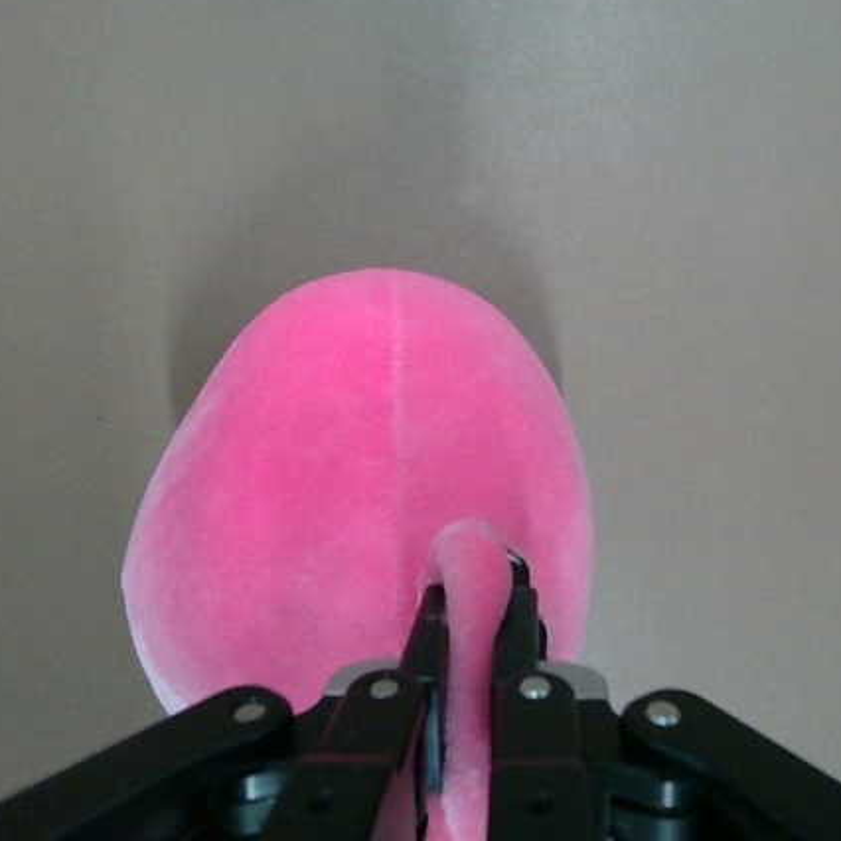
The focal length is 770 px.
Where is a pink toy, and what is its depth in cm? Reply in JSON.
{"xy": [380, 435], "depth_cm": 18.6}
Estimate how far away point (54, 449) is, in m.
0.305
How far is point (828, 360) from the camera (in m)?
0.324
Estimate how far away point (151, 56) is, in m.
0.280
